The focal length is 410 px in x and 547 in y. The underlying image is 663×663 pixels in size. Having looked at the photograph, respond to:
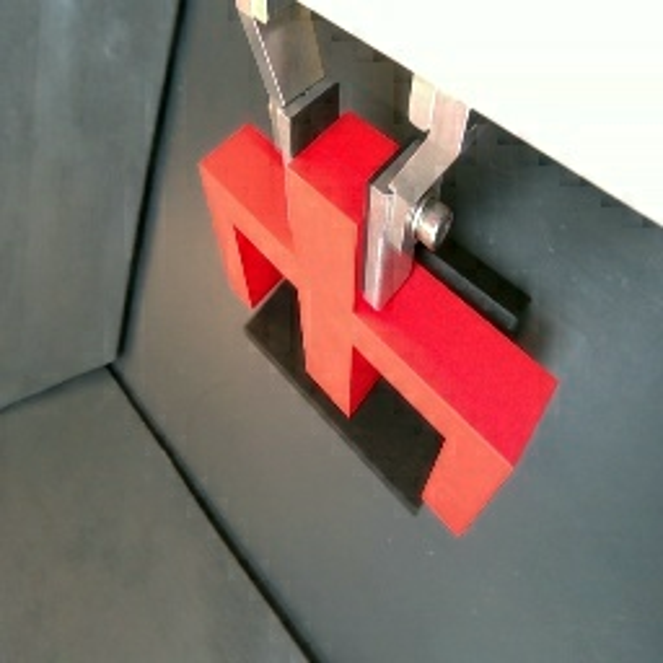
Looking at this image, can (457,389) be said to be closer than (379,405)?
Yes

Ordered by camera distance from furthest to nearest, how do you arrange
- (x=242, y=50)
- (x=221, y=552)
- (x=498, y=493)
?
(x=221, y=552) > (x=242, y=50) > (x=498, y=493)

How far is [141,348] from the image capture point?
14.04 inches

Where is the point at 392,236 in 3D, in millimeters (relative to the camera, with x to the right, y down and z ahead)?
(20, -21, 118)

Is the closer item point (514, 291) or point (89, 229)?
point (514, 291)

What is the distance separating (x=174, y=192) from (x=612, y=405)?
11.50 inches

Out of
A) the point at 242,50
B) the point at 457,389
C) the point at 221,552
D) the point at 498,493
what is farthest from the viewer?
the point at 221,552

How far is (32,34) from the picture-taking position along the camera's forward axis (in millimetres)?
265

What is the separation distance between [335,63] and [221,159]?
0.084 meters

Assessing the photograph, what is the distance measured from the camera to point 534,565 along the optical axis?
0.651 ft

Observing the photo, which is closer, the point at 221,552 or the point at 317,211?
the point at 317,211

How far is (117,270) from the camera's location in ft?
1.094

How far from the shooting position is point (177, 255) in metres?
0.314

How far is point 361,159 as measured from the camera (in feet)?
0.437

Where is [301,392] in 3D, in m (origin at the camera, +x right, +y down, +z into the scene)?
(-0.012, 0.025, 0.217)

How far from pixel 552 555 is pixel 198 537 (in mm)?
251

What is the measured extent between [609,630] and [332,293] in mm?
174

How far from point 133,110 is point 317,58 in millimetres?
215

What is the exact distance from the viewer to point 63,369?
0.363 metres

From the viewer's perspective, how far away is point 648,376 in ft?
0.540

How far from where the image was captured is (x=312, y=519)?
10.77 inches

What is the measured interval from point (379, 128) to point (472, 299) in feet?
0.321

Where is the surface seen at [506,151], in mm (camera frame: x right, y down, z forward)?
(83, -61, 183)
